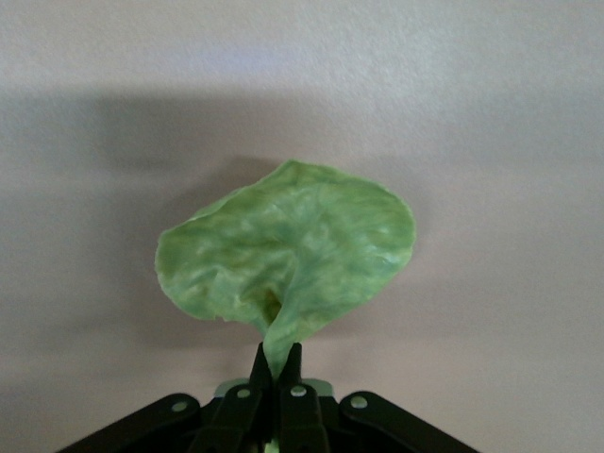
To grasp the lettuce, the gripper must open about 9.1 centimeters.
